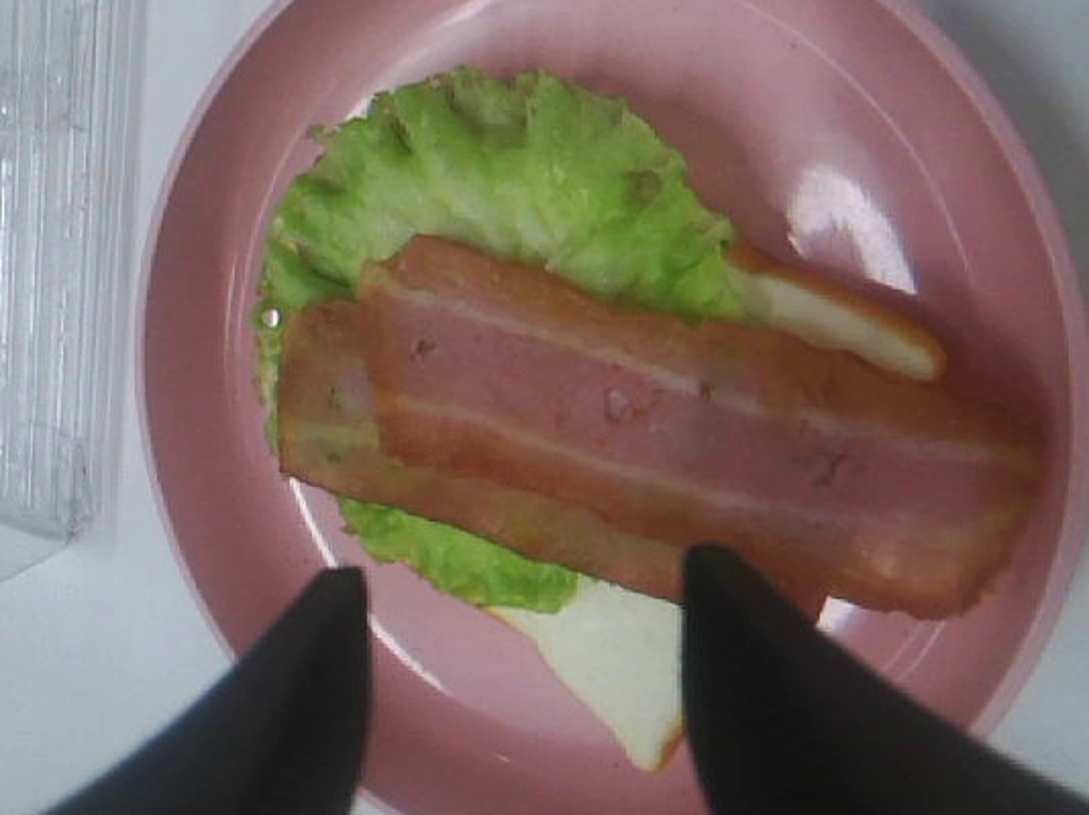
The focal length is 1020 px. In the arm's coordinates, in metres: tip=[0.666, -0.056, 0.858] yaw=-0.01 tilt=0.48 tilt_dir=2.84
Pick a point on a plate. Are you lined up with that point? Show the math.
Plate: at (828, 119)
Going straight down, the gripper lands at: (691, 443)
Gap right in the image ≈ 0.015 m
Gap up in the image ≈ 0.060 m
Image right, in the arm's axes = (cos(yaw), sin(yaw)) = (cos(-0.01), sin(-0.01)) = (1.000, -0.010)
Image up, in the arm's axes = (-sin(yaw), cos(yaw)) = (0.010, 1.000)
Move = gap right · image right + gap up · image up = 0.015 · (1.000, -0.010) + 0.060 · (0.010, 1.000) = (0.016, 0.060) m
Target = tip + move = (0.666, -0.056) + (0.016, 0.060) = (0.682, 0.004) m
Length of the move = √(0.016² + 0.060²) = 0.062 m
Lined up (within 0.02 m)? 0.062 ≥ 0.02, so no
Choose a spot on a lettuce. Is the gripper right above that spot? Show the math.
Lettuce: at (535, 168)
Going straight down, the gripper lands at: (691, 443)
Gap right in the image ≈ -0.038 m
Gap up in the image ≈ 0.050 m
Image right, in the arm's axes = (cos(yaw), sin(yaw)) = (cos(-0.01), sin(-0.01)) = (1.000, -0.010)
Image up, in the arm's axes = (-sin(yaw), cos(yaw)) = (0.010, 1.000)
Move = gap right · image right + gap up · image up = -0.038 · (1.000, -0.010) + 0.050 · (0.010, 1.000) = (-0.037, 0.050) m
Target = tip + move = (0.666, -0.056) + (-0.037, 0.050) = (0.629, -0.006) m
Length of the move = √((-0.037)² + 0.050²) = 0.062 m
Lined up (within 0.02 m)? 0.062 ≥ 0.02, so no
